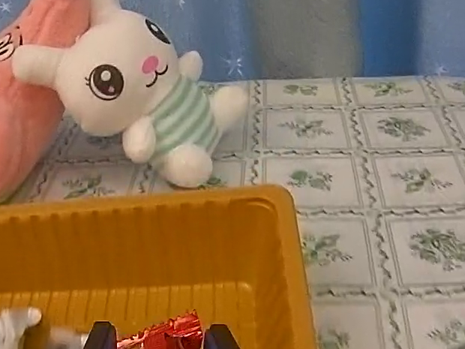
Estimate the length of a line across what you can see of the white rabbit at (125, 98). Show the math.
Physical size ≈ 10.2 cm
Edge pixels: (97, 135), (170, 41)
Size in pixels = √((170 - 97)² + (135 - 41)²) = 119 px
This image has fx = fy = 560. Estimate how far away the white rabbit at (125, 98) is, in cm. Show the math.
Depth = focal length · physical size / size in pixels = 560 · 10.2 / 119 = 48.0 cm
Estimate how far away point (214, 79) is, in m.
0.75
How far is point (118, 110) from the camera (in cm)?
44.7
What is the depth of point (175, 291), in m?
0.39
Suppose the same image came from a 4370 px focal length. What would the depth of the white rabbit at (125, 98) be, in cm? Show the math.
Depth = focal length · physical size / size in pixels = 4370 · 10.2 / 119 = 374.6 cm
